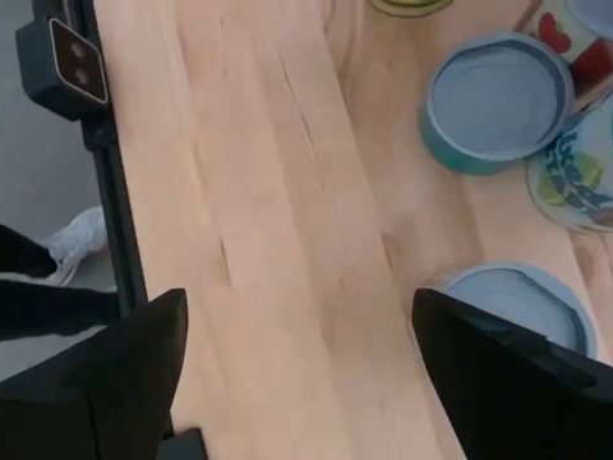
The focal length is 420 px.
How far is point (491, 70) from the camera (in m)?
0.20
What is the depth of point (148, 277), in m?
0.26
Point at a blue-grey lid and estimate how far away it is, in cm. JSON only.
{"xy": [510, 289], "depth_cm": 17.2}
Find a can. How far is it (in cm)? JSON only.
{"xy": [496, 107], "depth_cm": 20.3}
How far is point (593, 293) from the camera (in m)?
0.21
